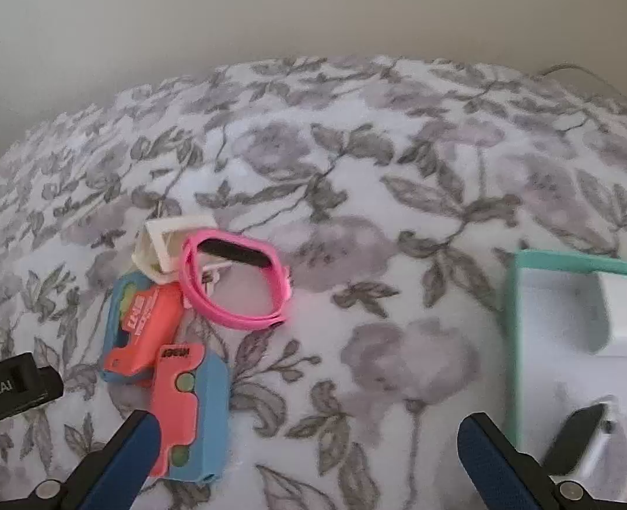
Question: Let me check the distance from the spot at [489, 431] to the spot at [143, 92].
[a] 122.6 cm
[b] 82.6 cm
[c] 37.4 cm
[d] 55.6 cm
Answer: d

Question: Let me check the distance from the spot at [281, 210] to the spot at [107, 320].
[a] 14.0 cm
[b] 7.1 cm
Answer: a

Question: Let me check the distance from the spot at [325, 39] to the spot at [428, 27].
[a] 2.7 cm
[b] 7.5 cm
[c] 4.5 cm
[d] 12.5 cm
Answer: d

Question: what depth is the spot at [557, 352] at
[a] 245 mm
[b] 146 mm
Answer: b

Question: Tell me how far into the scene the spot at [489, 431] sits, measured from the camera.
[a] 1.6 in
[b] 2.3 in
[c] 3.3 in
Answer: c

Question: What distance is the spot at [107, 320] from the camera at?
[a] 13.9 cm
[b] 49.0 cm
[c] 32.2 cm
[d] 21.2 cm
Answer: d

